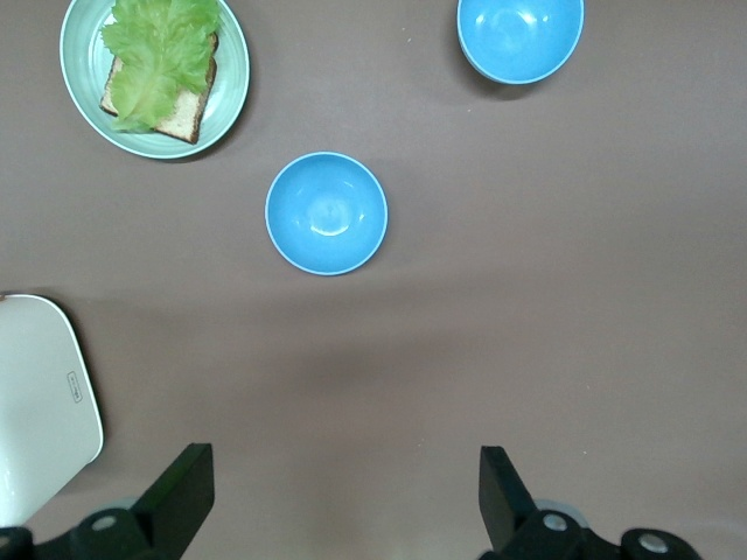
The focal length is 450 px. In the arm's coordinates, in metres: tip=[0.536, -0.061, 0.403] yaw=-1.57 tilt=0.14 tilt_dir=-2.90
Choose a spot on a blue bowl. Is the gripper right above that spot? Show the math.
Blue bowl: at (325, 209)
Spot straight below the gripper: (357, 270)
Error right in the image ~ -0.036 m
Error up in the image ~ 0.067 m
Image right, in the arm's axes = (cos(yaw), sin(yaw)) = (cos(-1.57), sin(-1.57)) = (0.001, -1.000)
Image up, in the arm's axes = (-sin(yaw), cos(yaw)) = (1.000, 0.001)
Move = error right * image right + error up * image up = -0.036 * (0.001, -1.000) + 0.067 * (1.000, 0.001) = (0.067, 0.036) m
New position = tip + move = (0.536, -0.061) + (0.067, 0.036) = (0.603, -0.025) m
Length of the move = sqrt(0.067**2 + 0.036**2) = 0.076 m
Lined up (within 0.02 m)? 0.076 >= 0.02, so no
